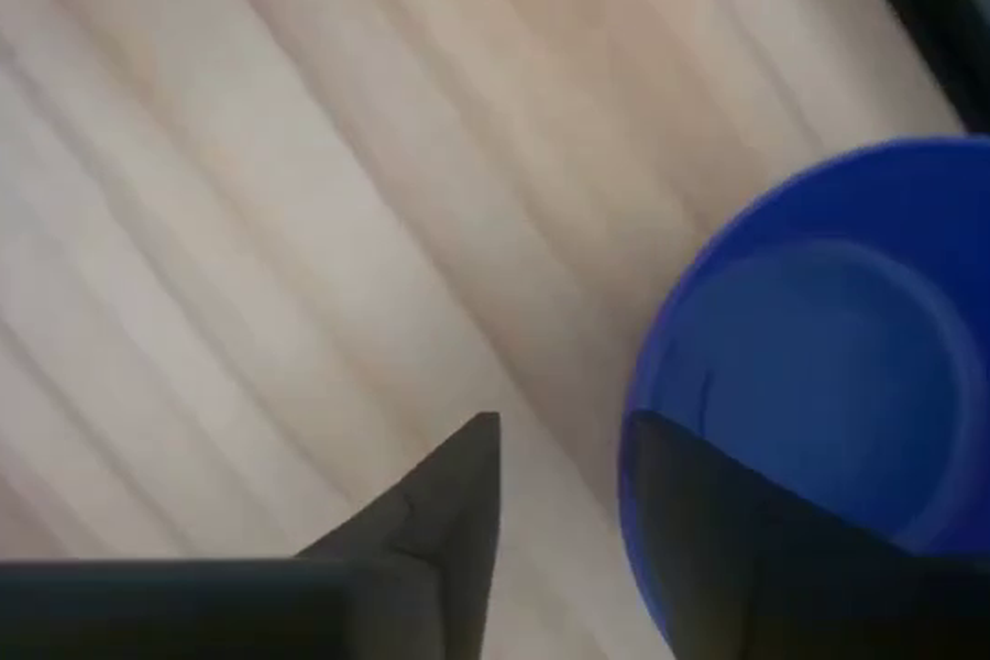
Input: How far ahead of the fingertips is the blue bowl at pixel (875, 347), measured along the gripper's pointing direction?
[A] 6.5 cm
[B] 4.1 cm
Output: B
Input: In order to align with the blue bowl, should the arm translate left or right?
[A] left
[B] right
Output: B
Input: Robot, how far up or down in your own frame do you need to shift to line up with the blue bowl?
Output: 0.1 cm up
